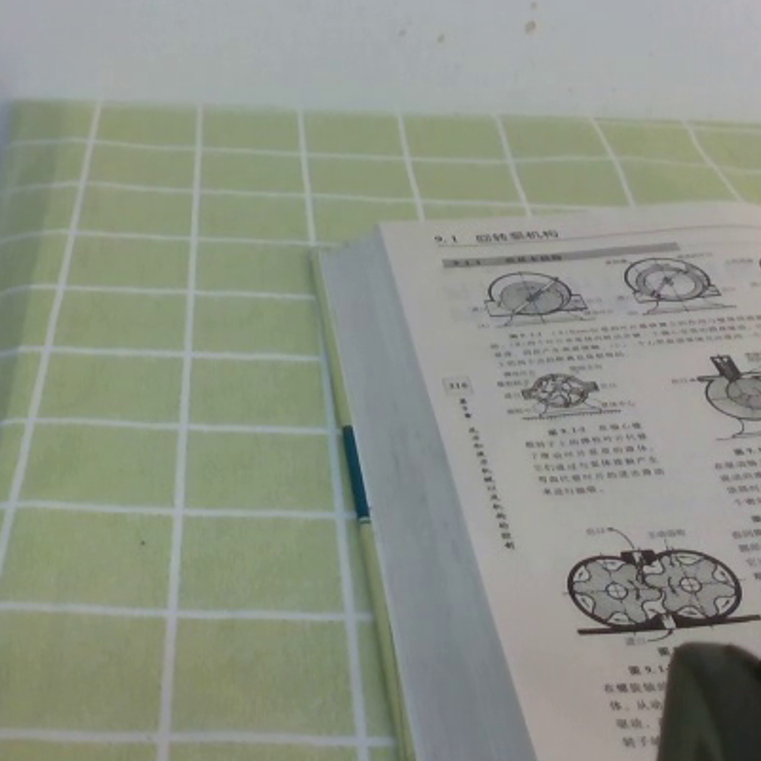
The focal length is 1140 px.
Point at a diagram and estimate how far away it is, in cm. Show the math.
Location: (517, 296)
Endpoints: (485, 300), (574, 293)
Size in the image = sqrt((574 - 485)^2 + (300 - 293)^2) = 89 px
True size ≈ 3.3 cm
Distance from the camera = focal length * true size / size in the image = 1140 * 3.3 / 89 = 42.3 cm
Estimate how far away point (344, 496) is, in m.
0.359
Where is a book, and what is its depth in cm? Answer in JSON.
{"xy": [631, 426], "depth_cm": 36.0}
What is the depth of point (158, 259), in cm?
46.7
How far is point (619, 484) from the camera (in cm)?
33.9
